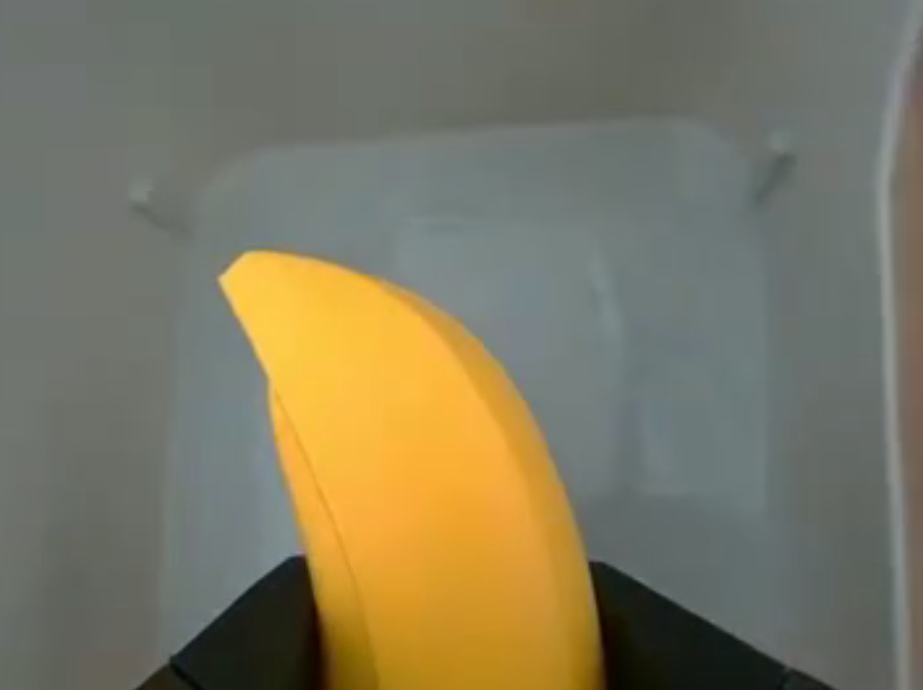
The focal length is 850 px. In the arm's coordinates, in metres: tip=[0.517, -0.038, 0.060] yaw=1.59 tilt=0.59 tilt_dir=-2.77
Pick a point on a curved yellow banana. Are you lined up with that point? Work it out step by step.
Curved yellow banana: pixel (419, 529)
Spot straight below the gripper: (465, 607)
Offset right in the picture: about -0.001 m
Offset up in the picture: about 0.007 m
Picture right, in the arm's axes = (cos(yaw), sin(yaw)) = (cos(1.59), sin(1.59)) = (-0.019, 1.000)
Picture up, in the arm's axes = (-sin(yaw), cos(yaw)) = (-1.000, -0.019)
Move = offset right * picture right + offset up * picture up = -0.001 * (-0.019, 1.000) + 0.007 * (-1.000, -0.019) = (-0.007, -0.001) m
Goal = tip + move = (0.517, -0.038) + (-0.007, -0.001) = (0.510, -0.039) m
Distance to move = sqrt((-0.007)^2 + (-0.001)^2) = 0.007 m
Lined up (within 0.02 m)? 0.007 < 0.02, so yes
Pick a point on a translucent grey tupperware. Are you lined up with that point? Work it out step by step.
Translucent grey tupperware: pixel (14, 375)
Spot straight below the gripper: (465, 607)
Offset right in the picture: about -0.074 m
Offset up in the picture: about 0.038 m
Picture right, in the arm's axes = (cos(yaw), sin(yaw)) = (cos(1.59), sin(1.59)) = (-0.019, 1.000)
Picture up, in the arm's axes = (-sin(yaw), cos(yaw)) = (-1.000, -0.019)
Move = offset right * picture right + offset up * picture up = -0.074 * (-0.019, 1.000) + 0.038 * (-1.000, -0.019) = (-0.037, -0.075) m
Goal = tip + move = (0.517, -0.038) + (-0.037, -0.075) = (0.480, -0.113) m
Distance to move = sqrt((-0.037)^2 + (-0.075)^2) = 0.084 m
Lined up (within 0.02 m)? 0.084 >= 0.02, so no
